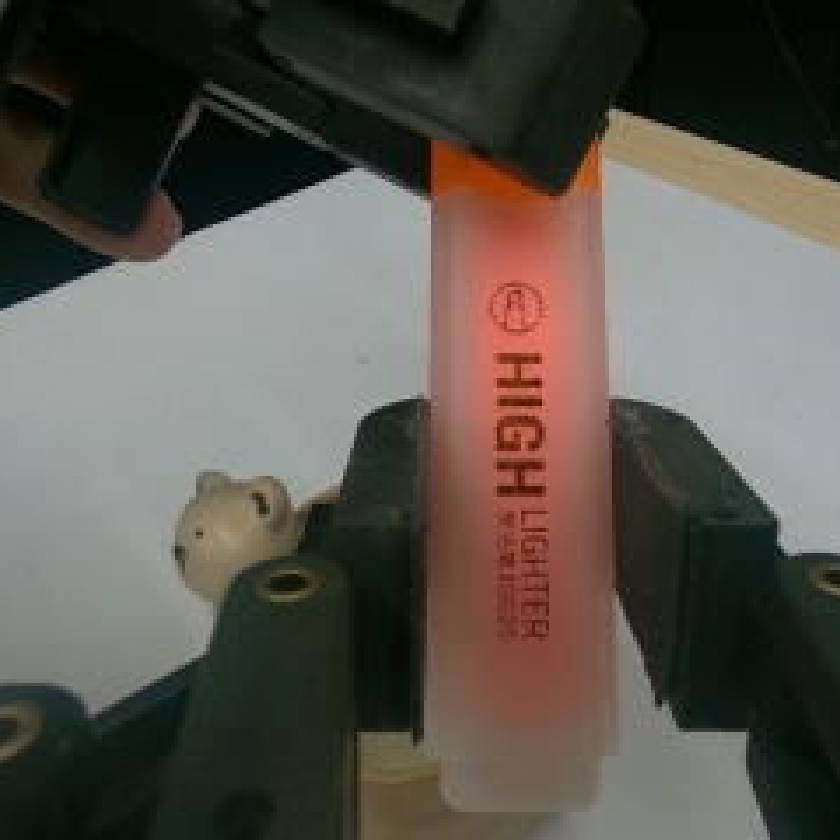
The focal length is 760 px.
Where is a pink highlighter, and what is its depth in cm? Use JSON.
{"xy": [519, 568], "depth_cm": 8.4}
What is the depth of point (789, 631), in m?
0.065
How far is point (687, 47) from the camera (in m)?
1.446
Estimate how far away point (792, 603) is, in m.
0.066
